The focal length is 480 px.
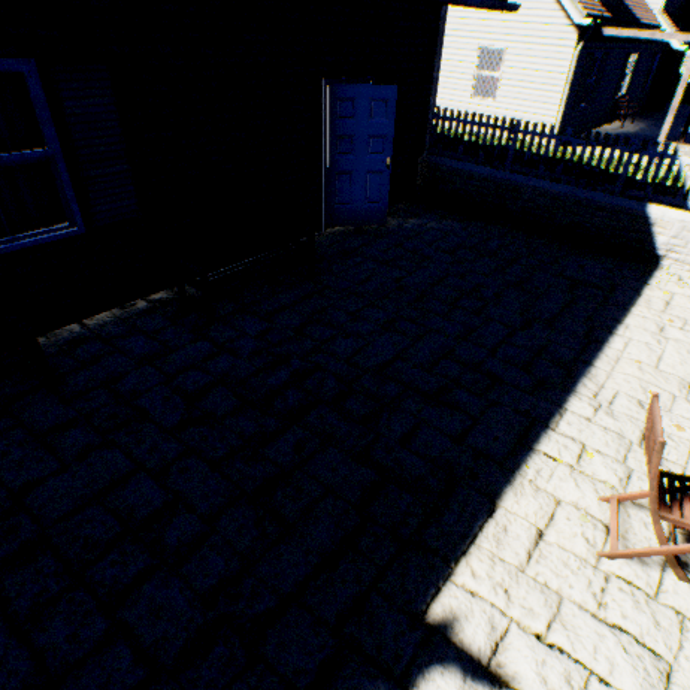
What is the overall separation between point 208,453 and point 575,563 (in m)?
2.99

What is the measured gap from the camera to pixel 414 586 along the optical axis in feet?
10.2

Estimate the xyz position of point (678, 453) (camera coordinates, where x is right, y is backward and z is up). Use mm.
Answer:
(3079, -4181, -1000)

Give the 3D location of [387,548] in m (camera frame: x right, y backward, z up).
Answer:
(0.31, -3.33, -1.46)

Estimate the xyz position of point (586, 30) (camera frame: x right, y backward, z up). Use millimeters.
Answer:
(7033, -14027, 9069)

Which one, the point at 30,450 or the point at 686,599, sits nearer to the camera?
the point at 686,599

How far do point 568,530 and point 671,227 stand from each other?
6371 mm

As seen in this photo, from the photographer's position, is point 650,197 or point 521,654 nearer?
point 521,654

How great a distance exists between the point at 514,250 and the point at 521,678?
6.82 metres

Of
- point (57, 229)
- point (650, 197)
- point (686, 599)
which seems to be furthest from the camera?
point (650, 197)

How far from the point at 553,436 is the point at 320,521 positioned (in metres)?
2.33

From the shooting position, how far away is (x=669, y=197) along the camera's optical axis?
10129 mm

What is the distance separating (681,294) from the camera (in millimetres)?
6932

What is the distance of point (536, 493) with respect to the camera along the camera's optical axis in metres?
3.77

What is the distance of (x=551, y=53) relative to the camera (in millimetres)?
14639

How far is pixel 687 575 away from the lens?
3174 mm

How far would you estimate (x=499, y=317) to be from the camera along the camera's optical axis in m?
6.18

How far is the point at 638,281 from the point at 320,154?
5.37 metres

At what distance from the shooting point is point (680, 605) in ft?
9.82

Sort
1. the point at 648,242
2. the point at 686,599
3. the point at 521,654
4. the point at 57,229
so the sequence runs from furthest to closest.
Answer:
1. the point at 648,242
2. the point at 57,229
3. the point at 686,599
4. the point at 521,654

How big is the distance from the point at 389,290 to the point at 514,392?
2.49 m

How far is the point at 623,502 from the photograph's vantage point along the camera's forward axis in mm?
3704

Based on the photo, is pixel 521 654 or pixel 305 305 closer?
pixel 521 654
